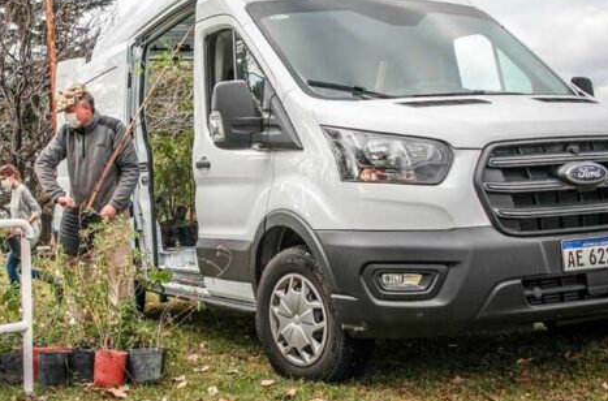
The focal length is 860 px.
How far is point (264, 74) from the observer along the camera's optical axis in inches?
221

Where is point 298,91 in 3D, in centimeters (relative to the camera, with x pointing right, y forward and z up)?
(-3, 531, 68)

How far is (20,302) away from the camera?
18.4 ft

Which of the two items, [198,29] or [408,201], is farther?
[198,29]

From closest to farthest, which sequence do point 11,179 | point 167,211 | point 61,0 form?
point 167,211 < point 11,179 < point 61,0

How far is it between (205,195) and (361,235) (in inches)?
75.5

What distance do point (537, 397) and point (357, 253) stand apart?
4.19 feet

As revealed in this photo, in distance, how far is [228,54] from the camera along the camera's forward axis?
20.8 ft

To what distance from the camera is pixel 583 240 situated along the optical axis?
15.8ft

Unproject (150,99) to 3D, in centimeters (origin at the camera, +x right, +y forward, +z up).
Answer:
(-141, 774, 92)

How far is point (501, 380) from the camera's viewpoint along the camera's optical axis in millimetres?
5332

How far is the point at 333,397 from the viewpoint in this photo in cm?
495

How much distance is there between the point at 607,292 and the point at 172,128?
5098 millimetres

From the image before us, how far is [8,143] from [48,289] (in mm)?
18844

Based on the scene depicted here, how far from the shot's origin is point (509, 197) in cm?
475

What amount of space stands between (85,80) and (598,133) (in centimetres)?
636

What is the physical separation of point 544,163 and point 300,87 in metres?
1.52

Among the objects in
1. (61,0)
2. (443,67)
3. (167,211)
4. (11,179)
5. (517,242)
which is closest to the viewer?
(517,242)

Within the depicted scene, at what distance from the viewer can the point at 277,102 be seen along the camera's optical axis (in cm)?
544

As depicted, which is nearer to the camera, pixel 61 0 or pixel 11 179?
pixel 11 179

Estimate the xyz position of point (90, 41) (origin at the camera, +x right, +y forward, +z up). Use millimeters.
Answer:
(-6517, 25601, 4874)

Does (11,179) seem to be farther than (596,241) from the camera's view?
Yes

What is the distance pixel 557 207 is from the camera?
15.8 ft
